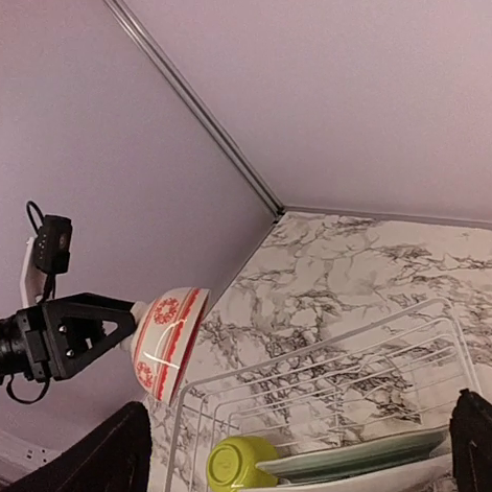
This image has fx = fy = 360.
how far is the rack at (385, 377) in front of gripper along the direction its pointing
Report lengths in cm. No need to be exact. 27 cm
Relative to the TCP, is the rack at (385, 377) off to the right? yes
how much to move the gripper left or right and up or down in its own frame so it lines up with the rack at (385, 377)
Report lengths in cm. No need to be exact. right: 13 cm, down: 28 cm
